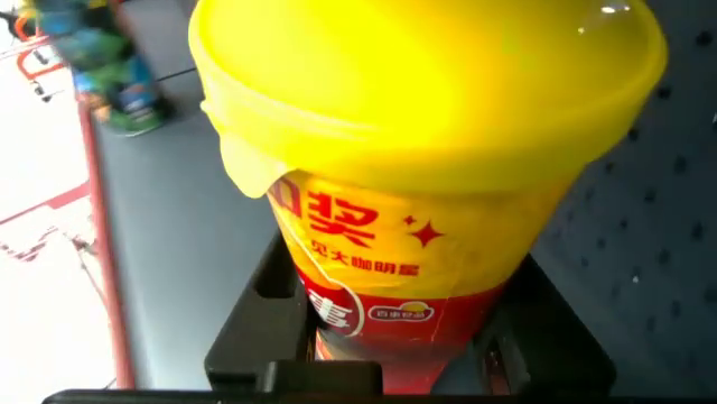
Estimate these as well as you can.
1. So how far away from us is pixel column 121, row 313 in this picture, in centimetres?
~25.1 centimetres
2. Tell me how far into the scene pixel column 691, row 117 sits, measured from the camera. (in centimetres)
~17.4 centimetres
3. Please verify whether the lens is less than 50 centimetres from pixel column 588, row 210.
Yes
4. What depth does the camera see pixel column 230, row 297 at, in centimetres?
~25.9 centimetres
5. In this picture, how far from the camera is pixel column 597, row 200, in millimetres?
~231 millimetres
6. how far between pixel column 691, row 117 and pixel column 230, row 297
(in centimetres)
~28.2 centimetres
